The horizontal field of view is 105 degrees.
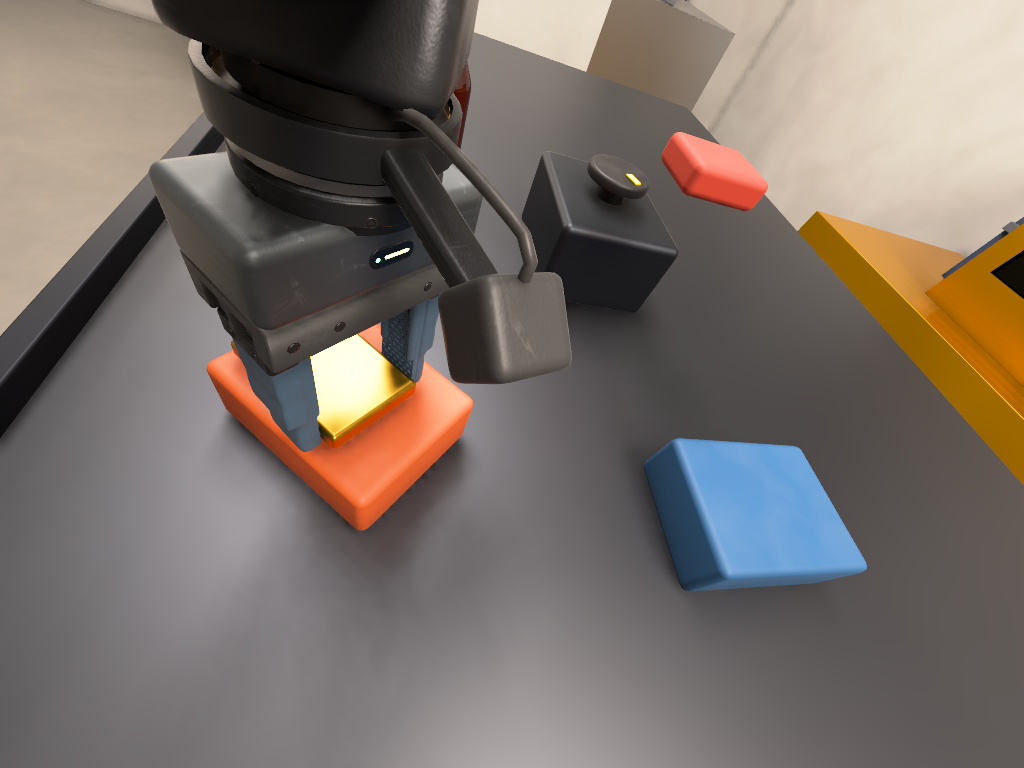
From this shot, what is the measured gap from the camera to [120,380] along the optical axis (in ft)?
0.837

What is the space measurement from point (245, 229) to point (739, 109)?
12.282 ft

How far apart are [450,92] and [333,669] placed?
0.255 m

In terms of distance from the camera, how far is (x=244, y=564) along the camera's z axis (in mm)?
217

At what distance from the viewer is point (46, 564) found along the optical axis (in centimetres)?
19.4

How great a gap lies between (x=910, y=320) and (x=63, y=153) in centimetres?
294.9

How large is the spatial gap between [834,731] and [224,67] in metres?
0.446

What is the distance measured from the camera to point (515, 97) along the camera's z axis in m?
0.795

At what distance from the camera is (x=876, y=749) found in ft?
0.837

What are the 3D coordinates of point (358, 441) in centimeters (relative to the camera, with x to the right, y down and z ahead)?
(-8.8, 3.3, 22.5)

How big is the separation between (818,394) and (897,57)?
2609mm

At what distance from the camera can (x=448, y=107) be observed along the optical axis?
125 mm

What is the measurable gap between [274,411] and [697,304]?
50.6 cm

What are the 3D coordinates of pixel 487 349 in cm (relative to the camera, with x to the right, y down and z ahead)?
(-0.5, -0.7, 8.4)

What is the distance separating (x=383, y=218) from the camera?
117mm

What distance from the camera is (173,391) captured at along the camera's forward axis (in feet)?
0.855

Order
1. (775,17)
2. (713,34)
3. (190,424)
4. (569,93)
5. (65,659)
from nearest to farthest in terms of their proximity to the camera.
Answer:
(65,659) < (190,424) < (569,93) < (713,34) < (775,17)

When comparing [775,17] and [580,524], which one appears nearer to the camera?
[580,524]

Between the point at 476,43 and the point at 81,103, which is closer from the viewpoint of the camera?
the point at 476,43

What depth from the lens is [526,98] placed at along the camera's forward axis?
81.1cm

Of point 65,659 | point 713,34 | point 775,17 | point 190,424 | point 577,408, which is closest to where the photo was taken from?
point 65,659

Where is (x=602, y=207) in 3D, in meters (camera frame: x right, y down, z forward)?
(0.093, -0.181, 0.404)

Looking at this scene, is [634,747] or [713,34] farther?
[713,34]
